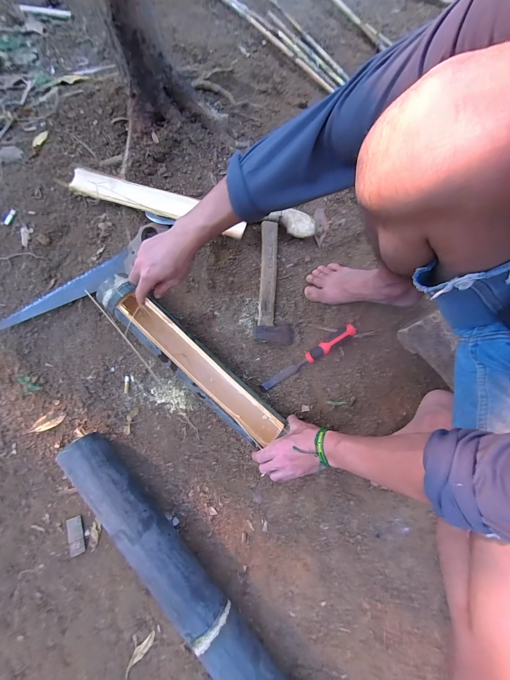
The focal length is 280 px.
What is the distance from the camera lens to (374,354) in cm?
63.3

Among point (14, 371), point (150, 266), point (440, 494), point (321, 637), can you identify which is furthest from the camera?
point (14, 371)

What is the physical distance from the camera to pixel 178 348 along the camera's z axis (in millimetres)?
608

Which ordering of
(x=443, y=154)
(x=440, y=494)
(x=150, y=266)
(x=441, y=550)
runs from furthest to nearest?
1. (x=150, y=266)
2. (x=441, y=550)
3. (x=440, y=494)
4. (x=443, y=154)

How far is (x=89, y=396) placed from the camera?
593 mm

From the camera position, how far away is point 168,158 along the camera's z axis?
62.1 centimetres

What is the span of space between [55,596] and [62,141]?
38.49 inches

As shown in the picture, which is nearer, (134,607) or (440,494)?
(440,494)

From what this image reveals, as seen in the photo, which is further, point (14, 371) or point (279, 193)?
point (14, 371)

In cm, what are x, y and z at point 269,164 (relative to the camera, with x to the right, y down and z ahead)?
(1.8, -22.3, 35.6)

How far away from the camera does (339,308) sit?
0.645 metres

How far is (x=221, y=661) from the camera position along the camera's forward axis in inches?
17.27

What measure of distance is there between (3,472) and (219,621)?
0.502 m

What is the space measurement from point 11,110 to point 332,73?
907 millimetres

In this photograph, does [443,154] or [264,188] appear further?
[264,188]

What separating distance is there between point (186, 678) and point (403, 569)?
17.25 inches

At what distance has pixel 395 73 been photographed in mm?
249

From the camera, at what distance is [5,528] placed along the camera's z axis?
54.4 cm

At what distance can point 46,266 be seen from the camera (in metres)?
0.634

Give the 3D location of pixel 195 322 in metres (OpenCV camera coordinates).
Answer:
(-0.132, -0.038, 0.621)

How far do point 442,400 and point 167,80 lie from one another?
83.6 centimetres

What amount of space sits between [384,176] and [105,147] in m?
0.716

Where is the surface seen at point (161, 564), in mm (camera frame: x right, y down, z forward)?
(-158, 378, 469)
